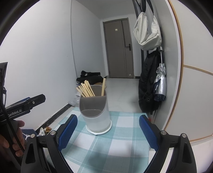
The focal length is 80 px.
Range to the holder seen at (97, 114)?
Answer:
About 28 centimetres.
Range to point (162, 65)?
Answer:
About 41 centimetres.
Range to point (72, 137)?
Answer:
About 29 centimetres.
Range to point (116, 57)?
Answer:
About 248 centimetres.
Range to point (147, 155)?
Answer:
About 19 centimetres.
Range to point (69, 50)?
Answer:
About 119 centimetres.
